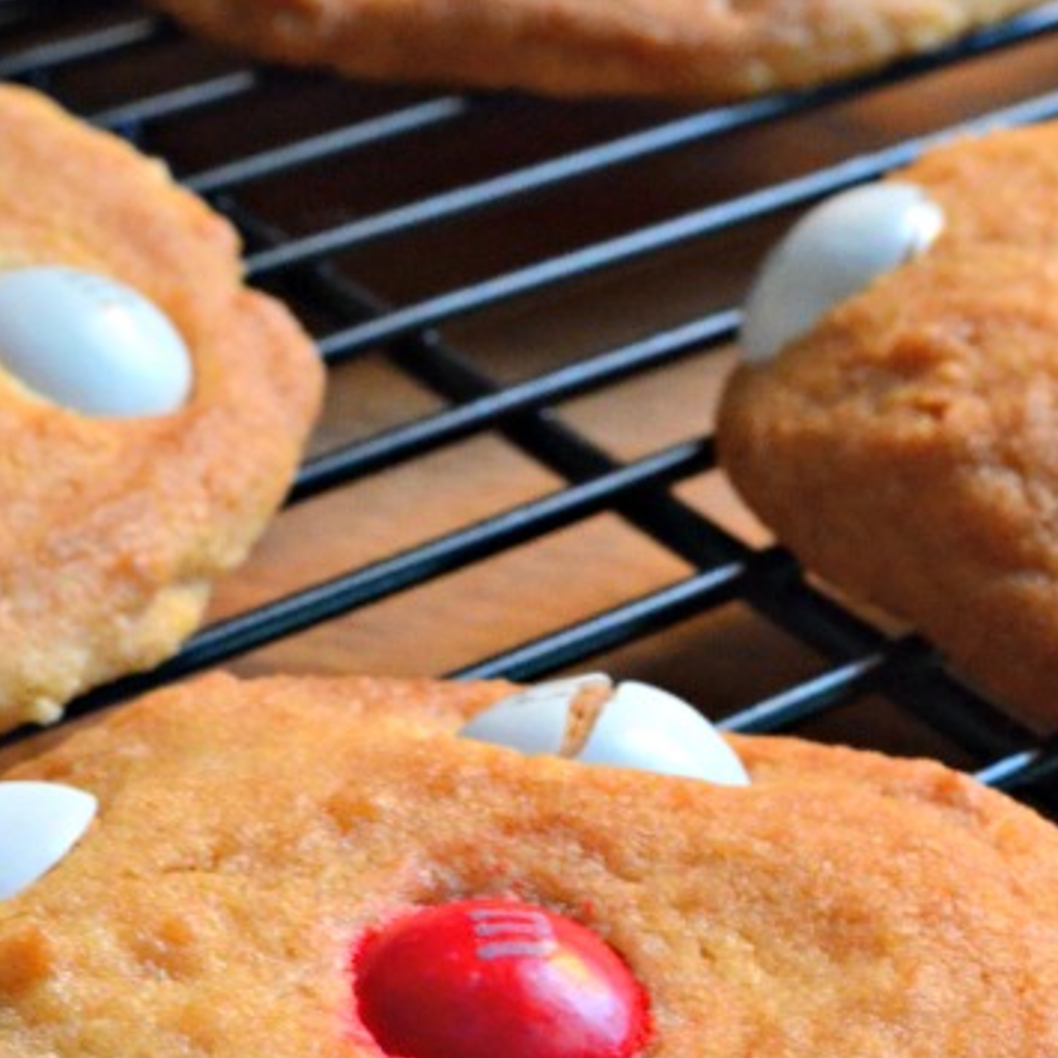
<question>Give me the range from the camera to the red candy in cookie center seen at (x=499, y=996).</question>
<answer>23.0 cm</answer>
